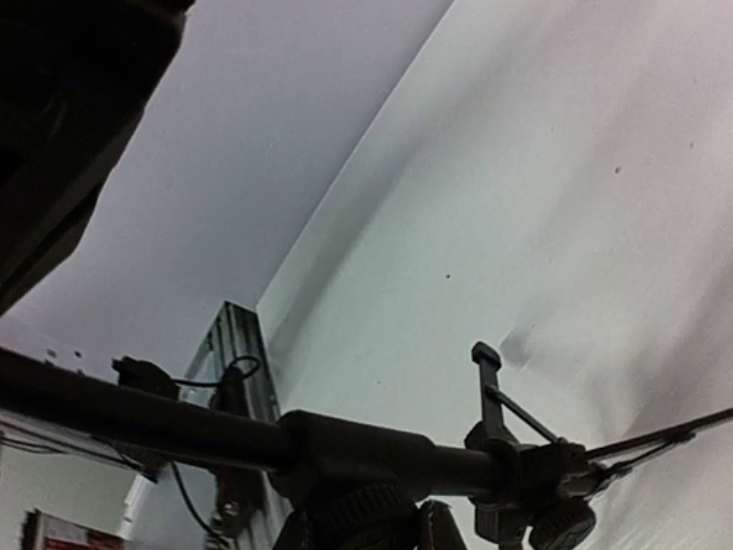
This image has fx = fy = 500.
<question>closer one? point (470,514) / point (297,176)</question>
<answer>It's point (470,514).</answer>
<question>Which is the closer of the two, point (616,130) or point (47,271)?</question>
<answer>Should be point (47,271).</answer>
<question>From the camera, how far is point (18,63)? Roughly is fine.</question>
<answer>Around 8 centimeters.</answer>
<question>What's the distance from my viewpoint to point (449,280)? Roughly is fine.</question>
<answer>About 35 centimeters.</answer>
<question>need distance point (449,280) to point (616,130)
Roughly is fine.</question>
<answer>Roughly 15 centimeters in a straight line.</answer>
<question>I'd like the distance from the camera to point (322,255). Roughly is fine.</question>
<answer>Roughly 53 centimeters from the viewpoint.</answer>
